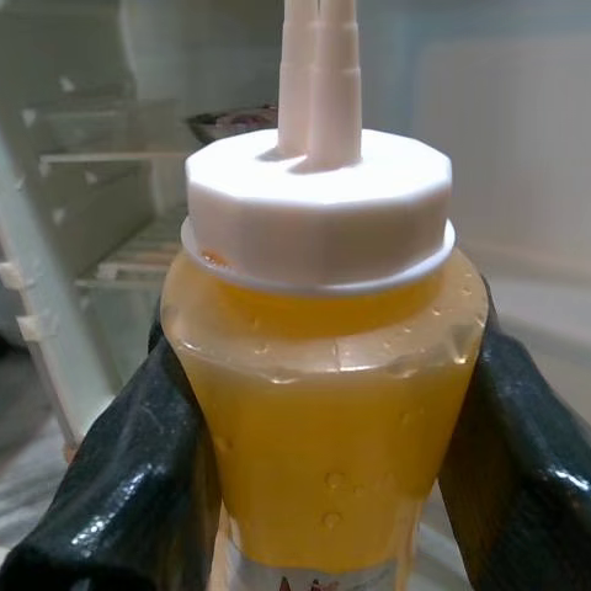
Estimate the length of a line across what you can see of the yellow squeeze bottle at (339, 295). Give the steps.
True size ≈ 4.5 cm
Endpoints: (164, 295), (485, 295)
Size in the image = 485 - 164 = 321 px
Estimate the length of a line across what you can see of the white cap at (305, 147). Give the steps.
True size ≈ 3.2 cm
Endpoints: (205, 147), (431, 147)
Size in the image = 431 - 205 = 226 px
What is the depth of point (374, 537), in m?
0.07
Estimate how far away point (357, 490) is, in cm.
6.8
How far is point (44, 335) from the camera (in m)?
0.66
